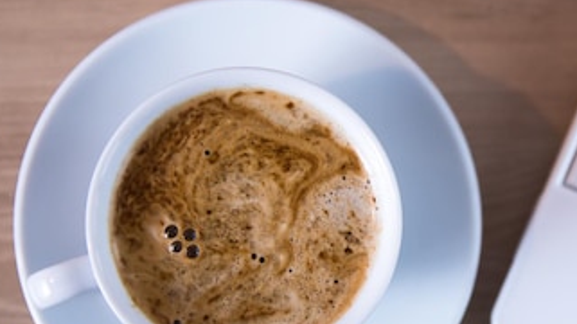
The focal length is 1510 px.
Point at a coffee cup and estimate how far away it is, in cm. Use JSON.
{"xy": [238, 224], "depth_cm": 44.1}
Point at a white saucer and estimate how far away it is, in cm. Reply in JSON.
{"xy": [412, 283], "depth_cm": 45.9}
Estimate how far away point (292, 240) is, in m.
0.443
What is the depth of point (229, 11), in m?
0.444
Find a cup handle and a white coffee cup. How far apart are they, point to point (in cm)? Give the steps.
Cup handle: at (60, 281), depth: about 41.2 cm
White coffee cup: at (101, 234), depth: about 41.9 cm
Offset across the image: about 1.6 cm
Depth offset = 41.9 - 41.2 = 0.7 cm
Total distance = sqrt(offset across the image^2 + depth offset^2) = sqrt(1.6^2 + 0.7^2) = 1.7 cm
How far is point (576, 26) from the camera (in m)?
0.486
